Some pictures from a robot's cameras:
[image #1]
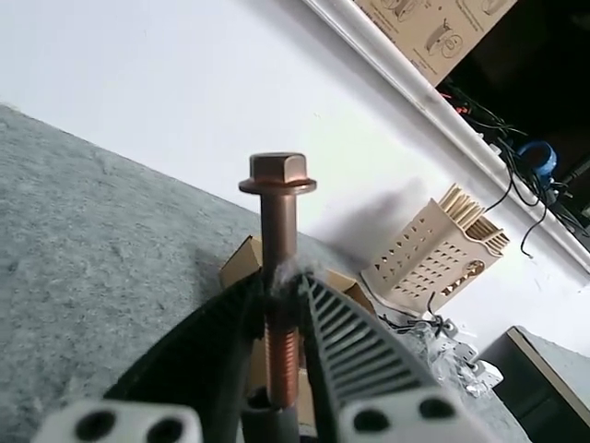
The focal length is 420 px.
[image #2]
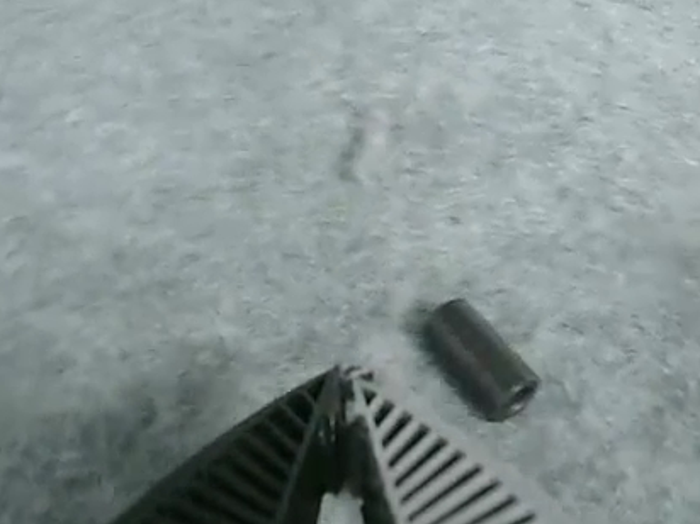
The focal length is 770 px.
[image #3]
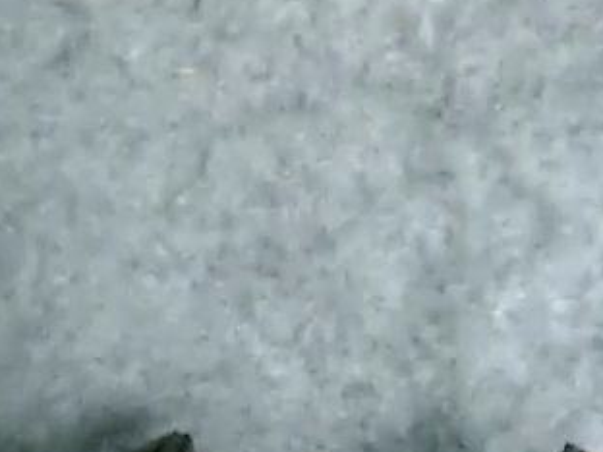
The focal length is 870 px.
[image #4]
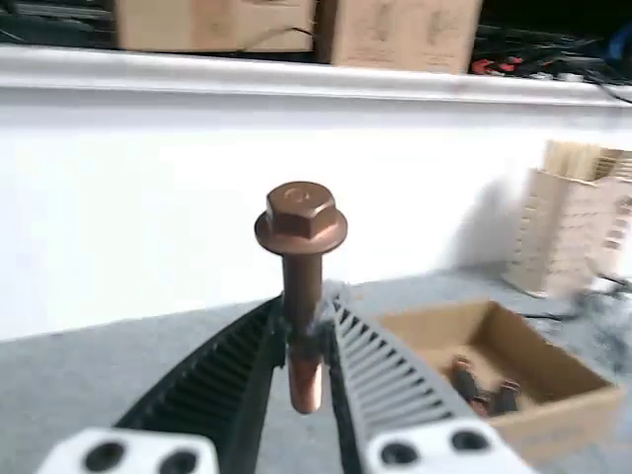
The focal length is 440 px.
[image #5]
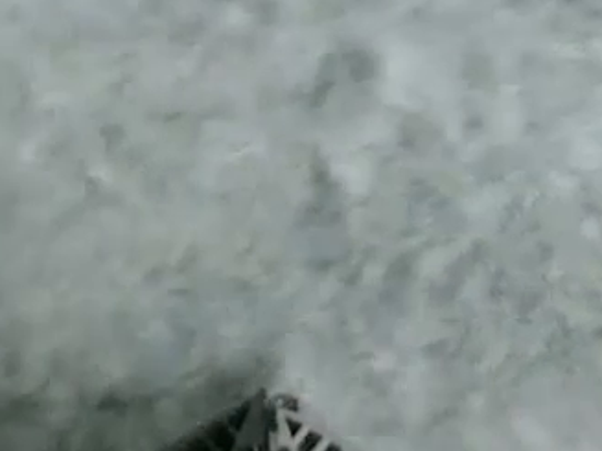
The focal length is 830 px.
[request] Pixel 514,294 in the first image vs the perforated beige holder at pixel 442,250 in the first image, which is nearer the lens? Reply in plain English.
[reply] Looking at pixel 514,294 in the first image and the perforated beige holder at pixel 442,250 in the first image, the camera sits closer to the perforated beige holder at pixel 442,250 in the first image.
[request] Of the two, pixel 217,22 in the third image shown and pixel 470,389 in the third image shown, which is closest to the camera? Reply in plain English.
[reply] Of pixel 217,22 in the third image shown and pixel 470,389 in the third image shown, the shallower in depth is pixel 470,389 in the third image shown.
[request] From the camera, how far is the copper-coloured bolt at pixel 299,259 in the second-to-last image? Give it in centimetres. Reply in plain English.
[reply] In camera coordinates, the copper-coloured bolt at pixel 299,259 in the second-to-last image has a depth of 11.1 centimetres.
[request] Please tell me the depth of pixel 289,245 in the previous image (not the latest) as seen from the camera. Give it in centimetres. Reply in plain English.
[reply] The depth of pixel 289,245 in the previous image (not the latest) is 11.0 centimetres.
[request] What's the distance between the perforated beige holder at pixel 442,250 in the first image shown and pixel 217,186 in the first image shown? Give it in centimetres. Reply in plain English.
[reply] The real-world distance between the perforated beige holder at pixel 442,250 in the first image shown and pixel 217,186 in the first image shown is approximately 32.0 centimetres.
